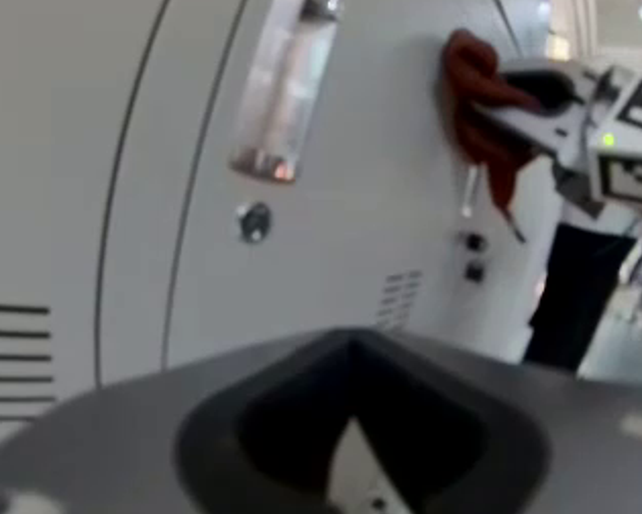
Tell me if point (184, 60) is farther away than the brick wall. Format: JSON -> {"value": null}
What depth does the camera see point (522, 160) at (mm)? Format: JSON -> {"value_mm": 232}
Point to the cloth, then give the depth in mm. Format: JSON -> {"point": [467, 92], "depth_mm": 215}
